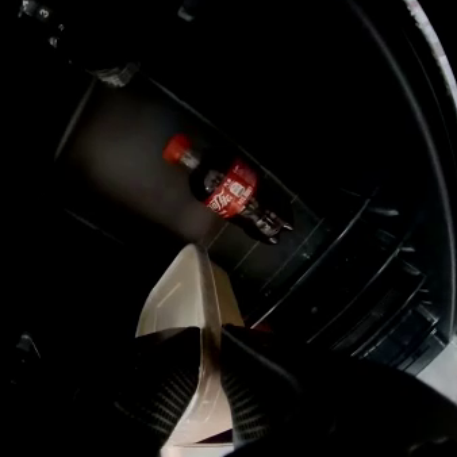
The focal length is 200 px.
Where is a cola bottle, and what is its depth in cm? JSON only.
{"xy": [225, 183], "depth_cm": 19.3}
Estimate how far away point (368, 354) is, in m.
0.510
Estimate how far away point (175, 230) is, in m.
0.421
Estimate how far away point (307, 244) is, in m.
0.449
